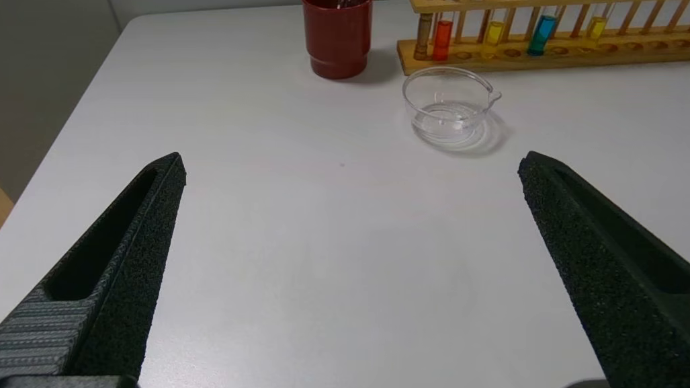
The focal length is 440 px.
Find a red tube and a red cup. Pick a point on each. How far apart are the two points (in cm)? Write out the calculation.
Red tube: pixel (443, 28), depth ≈ 49.4 cm
Red cup: pixel (335, 26), depth ≈ 46.9 cm
Difference in the image plane ≈ 12.4 cm
Depth difference = 49.4 - 46.9 = 2.5 cm
Distance = √(difference in the image plane² + depth difference²) = √(12.4² + 2.5²) = 12.6 cm
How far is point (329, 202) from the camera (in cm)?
38.2
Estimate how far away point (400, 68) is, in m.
0.53
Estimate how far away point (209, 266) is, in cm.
34.1
